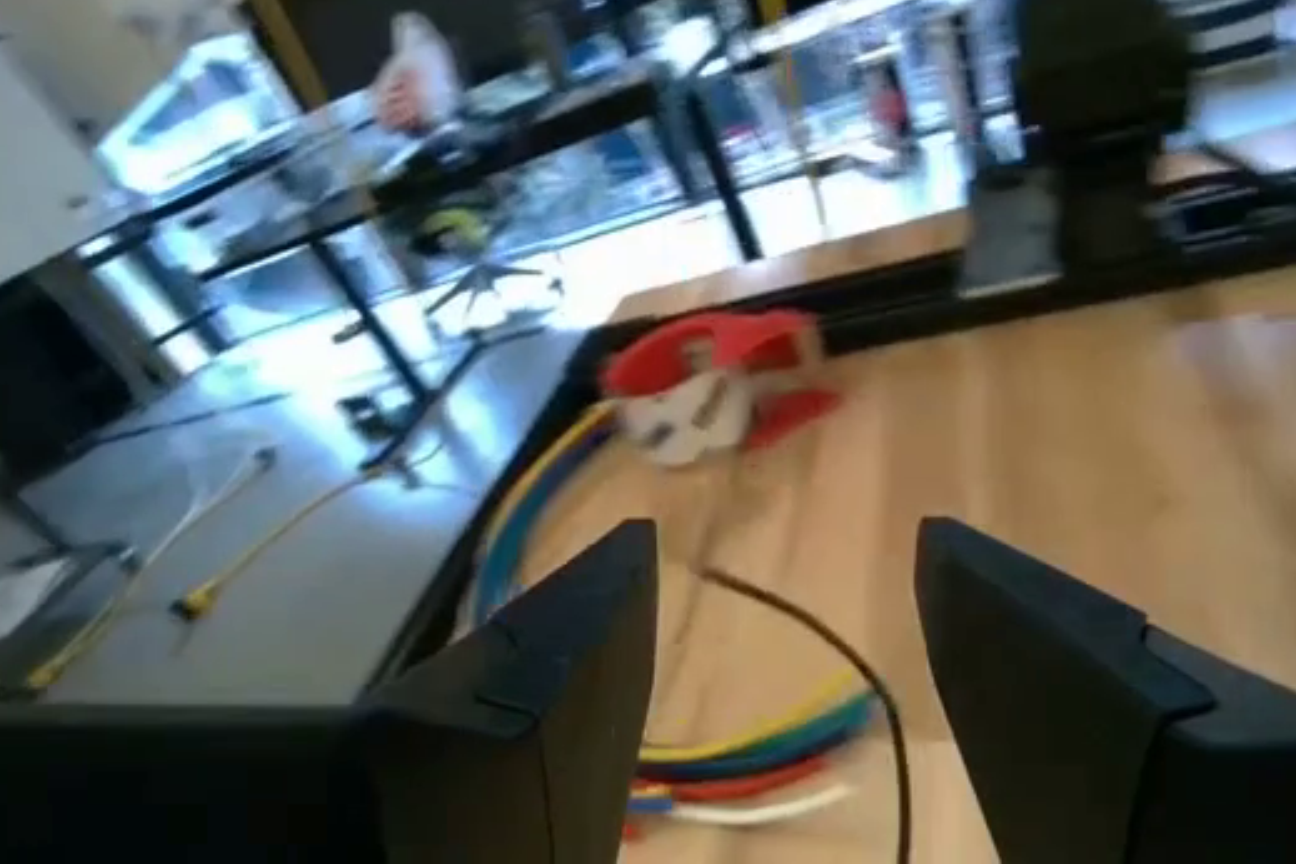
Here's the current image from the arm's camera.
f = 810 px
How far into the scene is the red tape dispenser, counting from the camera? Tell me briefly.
The range from the camera to the red tape dispenser is 462 millimeters.

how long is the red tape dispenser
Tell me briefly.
The actual length of the red tape dispenser is close to 123 millimeters.

